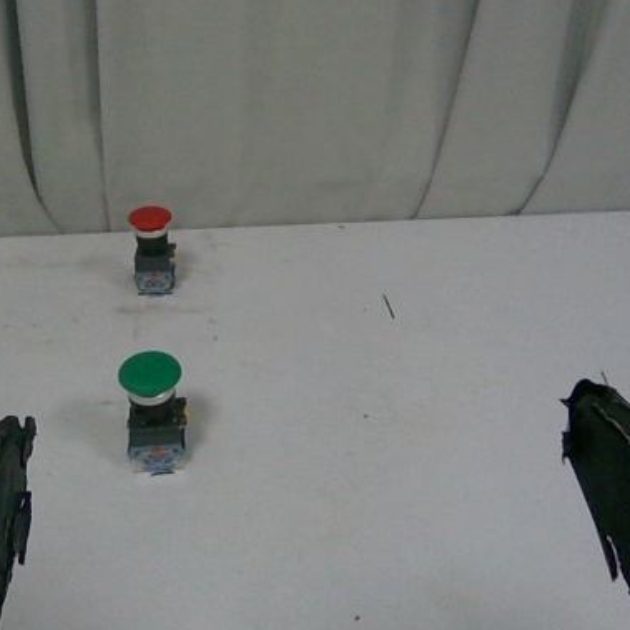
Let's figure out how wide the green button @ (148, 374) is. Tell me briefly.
3.7 centimetres wide.
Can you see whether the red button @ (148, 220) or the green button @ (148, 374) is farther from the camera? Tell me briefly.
I'd go with the red button.
